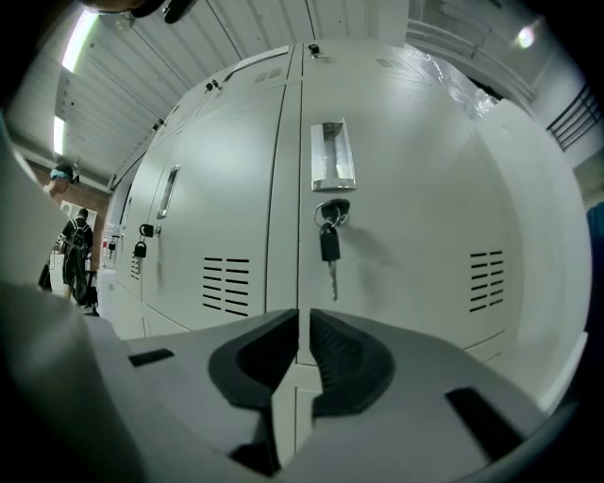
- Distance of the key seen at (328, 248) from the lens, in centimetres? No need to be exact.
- 9 cm
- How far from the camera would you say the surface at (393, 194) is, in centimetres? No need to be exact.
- 12 cm
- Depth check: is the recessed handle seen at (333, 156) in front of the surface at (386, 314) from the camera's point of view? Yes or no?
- no
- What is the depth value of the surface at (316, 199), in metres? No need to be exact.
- 0.13 m
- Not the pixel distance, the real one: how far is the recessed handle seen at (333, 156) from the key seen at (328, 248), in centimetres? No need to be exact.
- 11 cm
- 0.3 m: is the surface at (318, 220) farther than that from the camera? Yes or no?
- no
